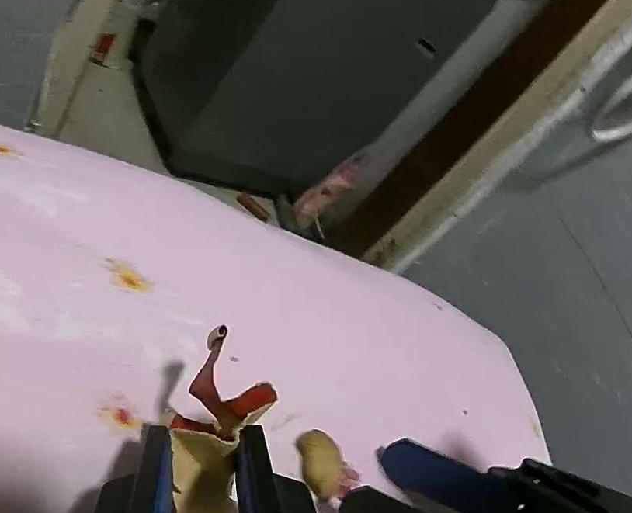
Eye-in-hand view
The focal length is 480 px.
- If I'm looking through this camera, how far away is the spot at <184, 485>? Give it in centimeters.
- around 11.1 centimeters
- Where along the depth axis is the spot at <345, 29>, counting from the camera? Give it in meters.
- around 0.939 meters
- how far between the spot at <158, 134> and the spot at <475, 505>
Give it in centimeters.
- around 115.5 centimeters
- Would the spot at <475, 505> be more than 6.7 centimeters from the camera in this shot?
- yes
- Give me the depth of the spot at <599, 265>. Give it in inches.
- around 30.8 inches
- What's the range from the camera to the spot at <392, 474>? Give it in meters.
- around 0.177 meters
